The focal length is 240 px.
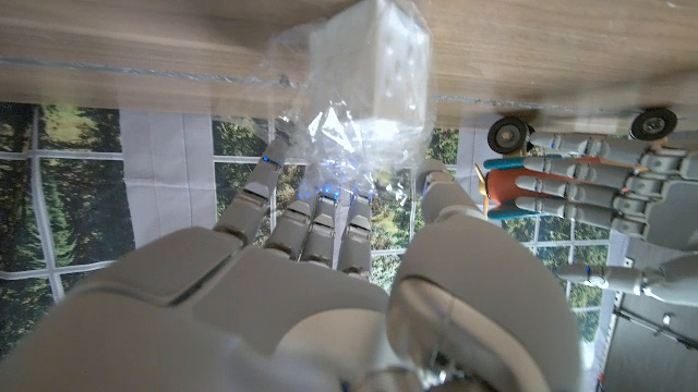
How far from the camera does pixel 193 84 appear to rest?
0.19 metres

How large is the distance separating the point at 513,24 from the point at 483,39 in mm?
14

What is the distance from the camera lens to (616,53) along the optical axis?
0.399 feet

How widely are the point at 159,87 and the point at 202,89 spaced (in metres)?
0.04

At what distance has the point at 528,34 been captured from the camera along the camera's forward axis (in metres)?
0.11

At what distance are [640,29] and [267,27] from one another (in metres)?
0.16

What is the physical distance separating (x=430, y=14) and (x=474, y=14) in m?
0.02

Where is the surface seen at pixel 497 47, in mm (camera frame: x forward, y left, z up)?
(119, -71, 71)

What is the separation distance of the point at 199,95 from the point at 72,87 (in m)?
0.11

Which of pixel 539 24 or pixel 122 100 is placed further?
pixel 122 100

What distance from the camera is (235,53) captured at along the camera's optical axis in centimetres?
14.0

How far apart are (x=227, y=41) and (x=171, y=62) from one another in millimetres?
57

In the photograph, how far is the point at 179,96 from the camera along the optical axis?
22.9cm

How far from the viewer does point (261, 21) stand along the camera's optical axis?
108mm

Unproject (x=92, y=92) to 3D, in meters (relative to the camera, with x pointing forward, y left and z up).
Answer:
(0.228, 0.246, 0.098)

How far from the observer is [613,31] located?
0.10 meters

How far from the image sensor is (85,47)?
14.0cm

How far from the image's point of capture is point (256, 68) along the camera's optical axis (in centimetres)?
15.7

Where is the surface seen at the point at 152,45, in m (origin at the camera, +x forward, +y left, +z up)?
(0.134, 0.111, 0.081)
